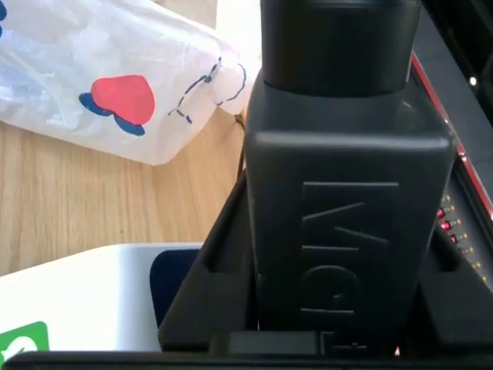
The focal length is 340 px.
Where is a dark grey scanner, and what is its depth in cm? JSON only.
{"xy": [330, 276], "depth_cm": 6.7}
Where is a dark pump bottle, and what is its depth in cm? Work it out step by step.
Pixel: (350, 143)
Opposite edges: (248, 172), (449, 172)
Size in pixels = 449 − 248 = 201 px
Real size ≈ 3.2 cm
Depth = focal length × real size / size in pixels = 340 × 3.2 / 201 = 5.4 cm
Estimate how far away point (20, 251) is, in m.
0.13
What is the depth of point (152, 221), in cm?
20.5
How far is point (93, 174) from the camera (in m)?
0.17
